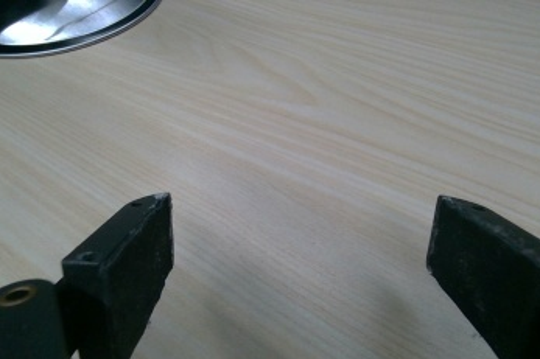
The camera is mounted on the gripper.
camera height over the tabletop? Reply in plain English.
The camera is at 11.3 centimetres.

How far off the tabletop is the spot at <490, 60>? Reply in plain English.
Its height is 0.0 centimetres.

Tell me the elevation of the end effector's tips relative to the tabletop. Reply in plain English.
I'd estimate 1.8 centimetres.

